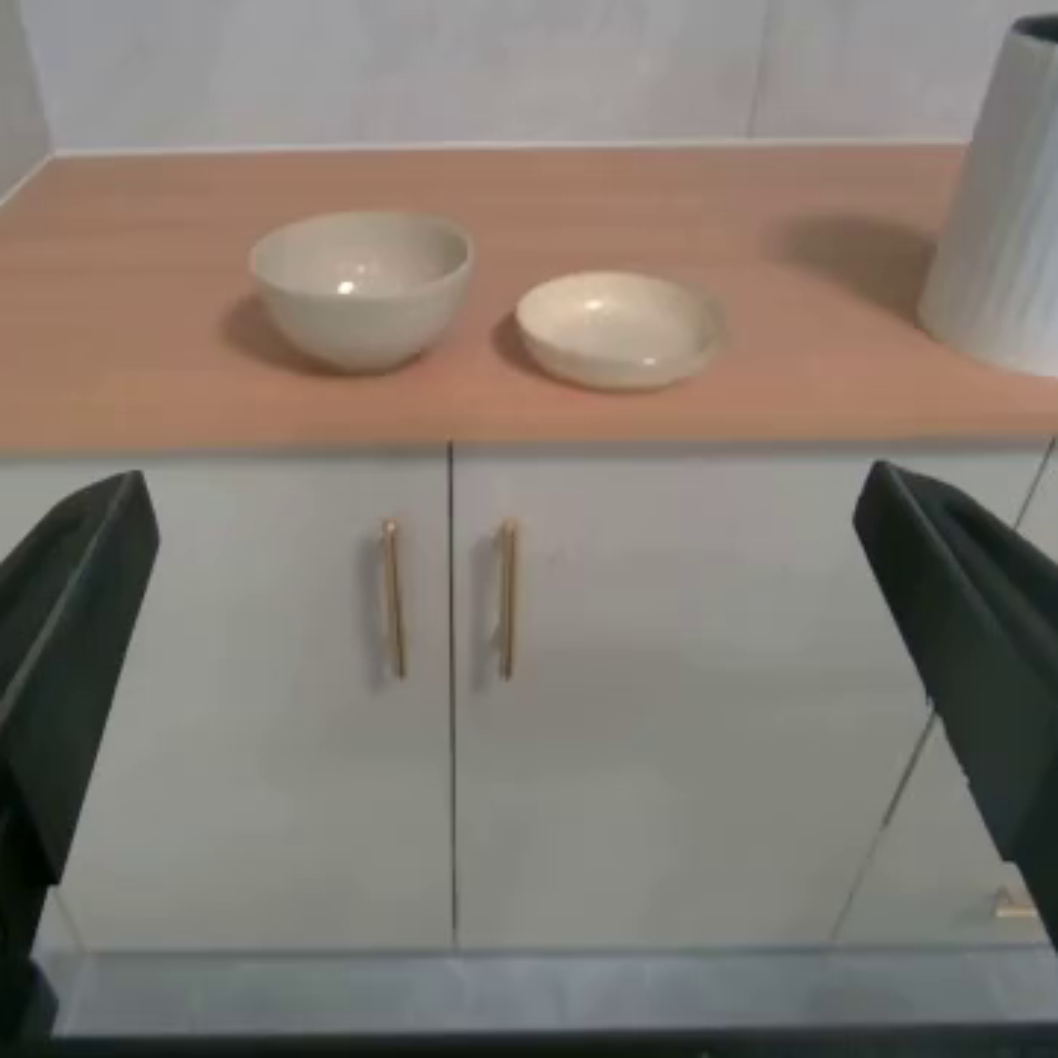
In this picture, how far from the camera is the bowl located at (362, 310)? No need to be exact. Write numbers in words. Five hundred sixty-one millimetres.
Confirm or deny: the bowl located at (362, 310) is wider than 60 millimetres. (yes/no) Yes.
